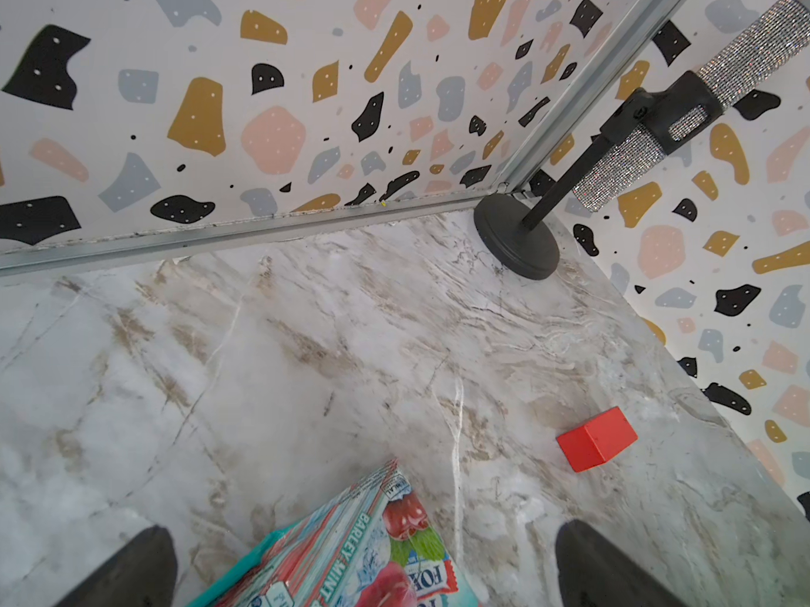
How much more forward travel do the fingers need to be level with the black round stand located at column 526, row 250 in mm? 343
Please report the left/right offset of the black round stand located at column 526, row 250 from the gripper. [mm] right 171
